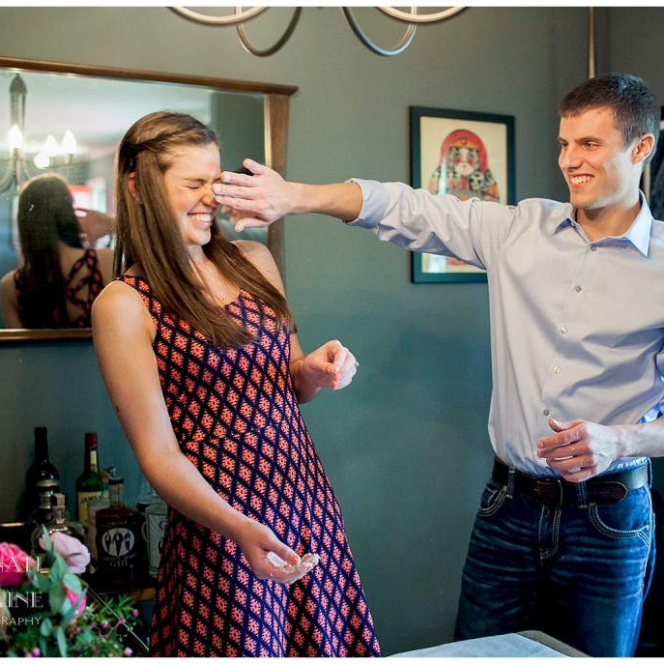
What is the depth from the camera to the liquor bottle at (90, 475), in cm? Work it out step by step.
Edges: (86, 432), (86, 528)
Real size parallel to the image plane ≈ 26.1 cm
Size in pixels = 528 - 432 = 96 px
Focal length ≈ 880 px
Depth = focal length · real size / size in pixels = 880 · 26.1 / 96 = 239.2 cm
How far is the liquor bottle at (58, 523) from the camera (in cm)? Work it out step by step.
Edges: (63, 493), (36, 553)
Real size parallel to the image plane ≈ 16.4 cm
Size in pixels = √((63 - 36)² + (553 - 493)²) = 66 px
Depth = focal length · real size / size in pixels = 880 · 16.4 / 66 = 218.7 cm
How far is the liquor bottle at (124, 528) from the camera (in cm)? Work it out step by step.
Edges: (117, 477), (122, 592)
Real size parallel to the image plane ≈ 29.9 cm
Size in pixels = √((122 - 117)² + (592 - 477)²) = 115 px
Depth = focal length · real size / size in pixels = 880 · 29.9 / 115 = 228.8 cm
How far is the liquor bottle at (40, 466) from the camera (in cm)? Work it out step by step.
Edges: (45, 426), (28, 517)
Real size parallel to the image plane ≈ 24.5 cm
Size in pixels = √((45 - 28)² + (517 - 426)²) = 93 px
Depth = focal length · real size / size in pixels = 880 · 24.5 / 93 = 231.8 cm
